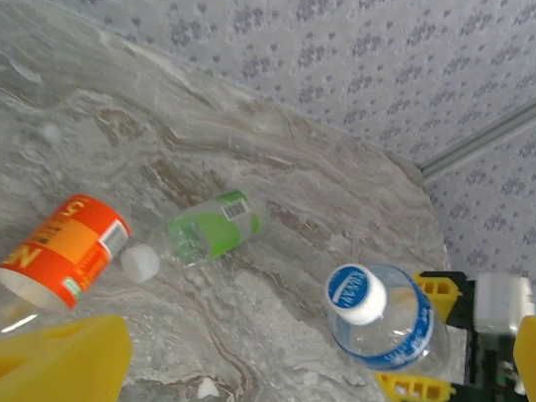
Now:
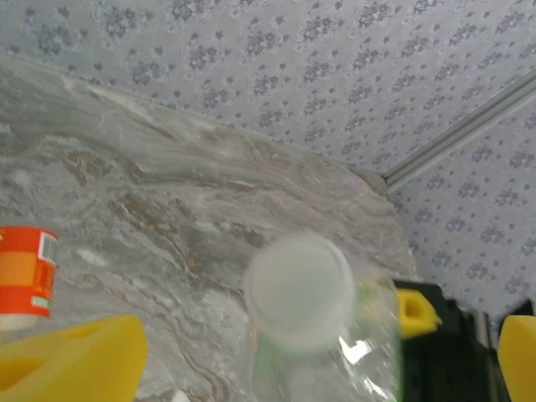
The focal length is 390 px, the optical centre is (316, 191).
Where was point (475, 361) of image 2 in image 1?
moved
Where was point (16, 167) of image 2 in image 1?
[45, 120]
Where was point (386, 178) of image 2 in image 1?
[422, 169]
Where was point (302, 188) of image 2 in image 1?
[339, 171]
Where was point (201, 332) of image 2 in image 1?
[231, 315]
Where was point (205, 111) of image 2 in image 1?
[243, 80]
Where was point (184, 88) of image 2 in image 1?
[224, 53]
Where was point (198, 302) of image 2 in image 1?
[229, 283]
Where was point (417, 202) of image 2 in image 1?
[454, 197]
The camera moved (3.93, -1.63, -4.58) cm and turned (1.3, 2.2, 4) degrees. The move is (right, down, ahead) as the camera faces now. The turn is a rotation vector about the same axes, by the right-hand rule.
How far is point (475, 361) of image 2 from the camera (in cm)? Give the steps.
Same point in image 1: it moved, so can't triangulate
Estimated depth ≈ 19.4 cm
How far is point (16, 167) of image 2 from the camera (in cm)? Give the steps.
Same point in image 1: (45, 120)
Lens distortion: small
Without the rotation = (45, 120) rotated by (-1.3, -2.2, -4) degrees = (19, 147)
Disparity in y = 147 - 167 = -20 px
Pixels from centre = 147 - 191 = -44 px
Depth = (focal length × move down - pixels from centre × move ahead) / disparity = (390 × (-1.63) - (-44) × (-4.58)) / (-20) = (-635.7 - 201.52) / (-20) = -837.22 / (-20) = 41.9 cm
